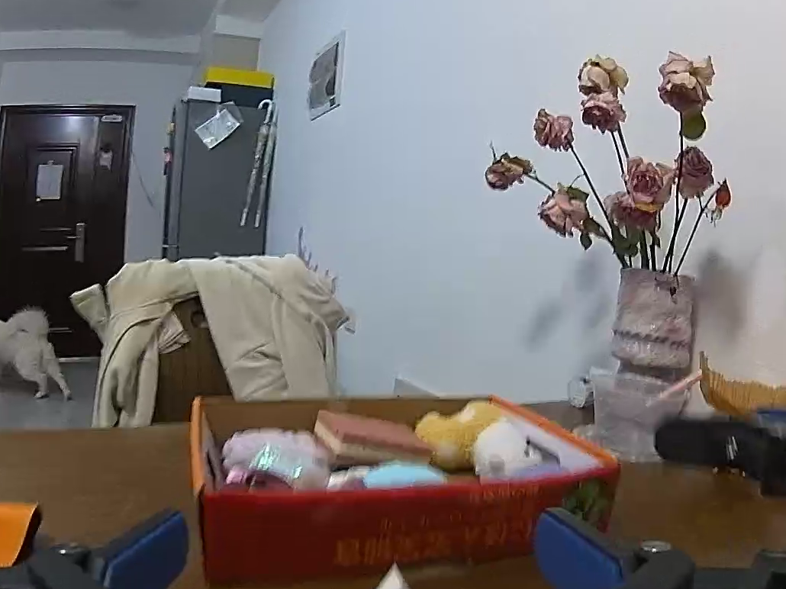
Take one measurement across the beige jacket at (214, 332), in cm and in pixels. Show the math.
Real size ≈ 53.3 cm
Edges: (103, 350), (344, 312)
Size in pixels = √((344 − 103)² + (350 − 312)²) = 244 px
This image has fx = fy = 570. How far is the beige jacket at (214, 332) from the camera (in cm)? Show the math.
Depth = focal length × real size ÷ size in pixels = 570 × 53.3 ÷ 244 = 124.5 cm
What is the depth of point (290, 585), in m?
0.365
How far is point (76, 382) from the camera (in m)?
3.606
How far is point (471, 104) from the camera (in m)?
1.366
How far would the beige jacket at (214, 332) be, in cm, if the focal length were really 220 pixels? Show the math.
Depth = focal length × real size ÷ size in pixels = 220 × 53.3 ÷ 244 = 48.1 cm
